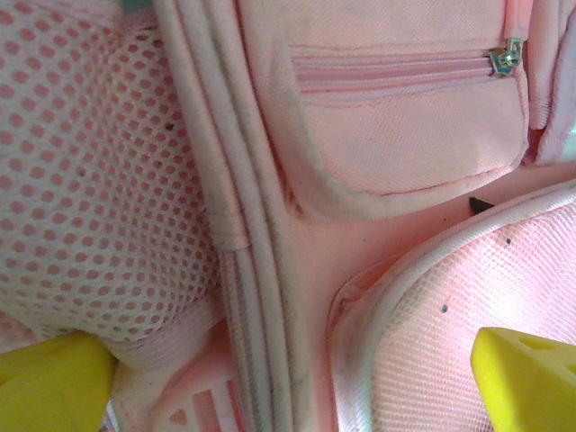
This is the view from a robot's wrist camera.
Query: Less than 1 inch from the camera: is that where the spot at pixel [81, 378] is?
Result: no
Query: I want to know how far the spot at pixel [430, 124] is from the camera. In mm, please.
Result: 105 millimetres
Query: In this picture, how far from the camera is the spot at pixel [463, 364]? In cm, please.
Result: 12.2 centimetres
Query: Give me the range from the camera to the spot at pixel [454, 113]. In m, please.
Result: 0.109 metres
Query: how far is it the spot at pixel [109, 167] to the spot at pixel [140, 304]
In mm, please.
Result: 32 millimetres
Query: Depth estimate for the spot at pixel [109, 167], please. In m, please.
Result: 0.078 metres
